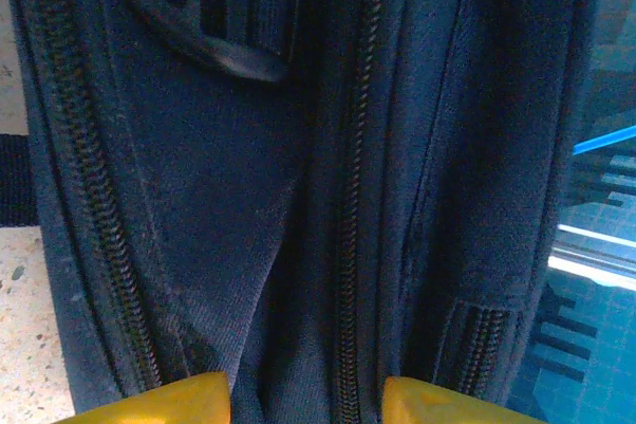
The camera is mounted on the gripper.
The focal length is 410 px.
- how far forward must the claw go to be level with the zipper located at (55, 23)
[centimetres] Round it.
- 1 centimetre
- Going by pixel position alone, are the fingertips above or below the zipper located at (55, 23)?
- Below
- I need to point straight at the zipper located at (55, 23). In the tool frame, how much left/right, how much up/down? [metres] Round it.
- Left by 0.04 metres; up by 0.07 metres
